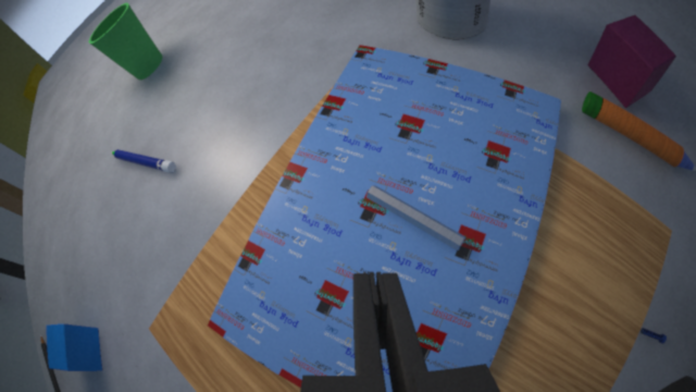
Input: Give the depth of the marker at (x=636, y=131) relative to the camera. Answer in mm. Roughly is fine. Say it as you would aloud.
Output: One hundred sixty-three millimetres
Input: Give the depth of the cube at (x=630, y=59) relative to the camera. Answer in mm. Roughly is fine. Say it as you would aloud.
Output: One hundred fifty-six millimetres
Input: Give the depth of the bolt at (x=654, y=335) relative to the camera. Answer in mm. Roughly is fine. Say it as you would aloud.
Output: One hundred twenty-three millimetres
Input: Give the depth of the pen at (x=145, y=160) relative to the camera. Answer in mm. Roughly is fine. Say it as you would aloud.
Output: Two hundred fifty-six millimetres
